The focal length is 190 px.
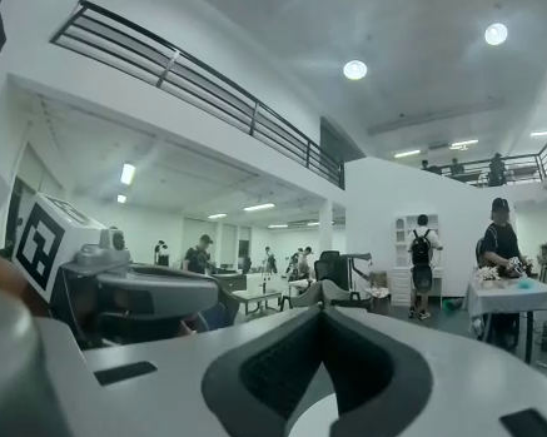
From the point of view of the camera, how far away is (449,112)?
173.43 inches

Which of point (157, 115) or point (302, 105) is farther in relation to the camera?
point (302, 105)

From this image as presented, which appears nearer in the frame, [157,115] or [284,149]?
[157,115]

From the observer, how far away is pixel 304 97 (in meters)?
4.623

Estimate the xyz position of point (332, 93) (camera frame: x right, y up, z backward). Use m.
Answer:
(1.704, 4.054, -5.176)

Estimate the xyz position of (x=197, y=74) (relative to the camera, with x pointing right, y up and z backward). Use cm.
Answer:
(-128.7, 214.7, -250.9)

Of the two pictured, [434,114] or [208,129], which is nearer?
[208,129]

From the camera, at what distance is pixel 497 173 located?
3.166 metres

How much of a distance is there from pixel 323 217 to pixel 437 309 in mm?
3290

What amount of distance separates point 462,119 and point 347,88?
4921 mm

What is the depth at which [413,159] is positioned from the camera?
7459 mm

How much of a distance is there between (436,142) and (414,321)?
829.0 cm

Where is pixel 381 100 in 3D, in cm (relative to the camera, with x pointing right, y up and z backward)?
(351.7, 414.1, -513.9)

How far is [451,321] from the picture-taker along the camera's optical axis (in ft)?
6.492

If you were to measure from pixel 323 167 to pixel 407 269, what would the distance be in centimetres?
346.0

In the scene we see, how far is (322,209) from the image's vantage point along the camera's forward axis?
15.198ft

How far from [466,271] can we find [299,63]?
6.673 meters

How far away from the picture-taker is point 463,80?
9.949ft

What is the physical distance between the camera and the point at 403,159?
7.823 metres

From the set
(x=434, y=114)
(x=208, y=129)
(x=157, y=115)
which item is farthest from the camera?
(x=434, y=114)

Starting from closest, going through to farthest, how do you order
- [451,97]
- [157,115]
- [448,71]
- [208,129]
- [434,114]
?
1. [157,115]
2. [208,129]
3. [448,71]
4. [451,97]
5. [434,114]

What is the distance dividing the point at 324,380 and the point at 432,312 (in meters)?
2.744

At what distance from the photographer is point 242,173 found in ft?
13.066
